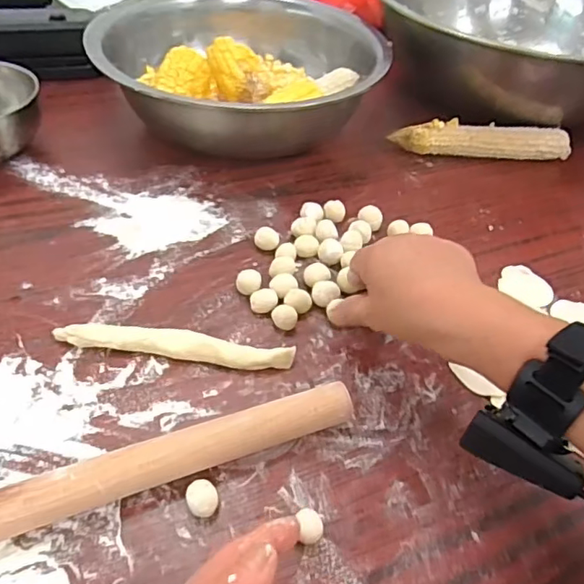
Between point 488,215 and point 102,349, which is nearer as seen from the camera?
point 102,349

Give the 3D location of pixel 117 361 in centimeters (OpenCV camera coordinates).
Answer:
(-12.8, 5.2, 40.9)

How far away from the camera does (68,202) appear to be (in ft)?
1.794

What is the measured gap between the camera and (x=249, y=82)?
0.603 m

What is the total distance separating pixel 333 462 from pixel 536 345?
15.5cm

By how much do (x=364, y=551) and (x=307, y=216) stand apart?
1.011ft

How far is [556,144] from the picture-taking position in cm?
65.5

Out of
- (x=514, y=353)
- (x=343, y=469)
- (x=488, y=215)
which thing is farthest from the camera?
(x=488, y=215)

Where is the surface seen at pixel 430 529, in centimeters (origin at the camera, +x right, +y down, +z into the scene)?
(8.6, 14.8, 32.7)

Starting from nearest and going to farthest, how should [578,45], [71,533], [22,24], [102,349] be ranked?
1. [71,533]
2. [102,349]
3. [22,24]
4. [578,45]

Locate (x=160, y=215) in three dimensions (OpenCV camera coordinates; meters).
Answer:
(-0.125, -0.072, 0.533)

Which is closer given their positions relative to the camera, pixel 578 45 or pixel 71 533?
pixel 71 533

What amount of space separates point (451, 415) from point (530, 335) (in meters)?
0.126

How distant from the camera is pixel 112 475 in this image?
0.319 m

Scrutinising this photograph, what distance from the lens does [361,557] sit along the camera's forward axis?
31.4 cm

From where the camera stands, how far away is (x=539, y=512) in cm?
33.7

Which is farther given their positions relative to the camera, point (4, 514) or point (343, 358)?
point (343, 358)

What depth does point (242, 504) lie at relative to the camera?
1.098 feet

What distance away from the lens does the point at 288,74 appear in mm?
739

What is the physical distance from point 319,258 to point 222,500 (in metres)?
0.236

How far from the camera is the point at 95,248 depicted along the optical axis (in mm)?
496

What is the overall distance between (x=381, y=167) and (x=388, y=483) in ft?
1.279

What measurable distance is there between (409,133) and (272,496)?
1.501 feet
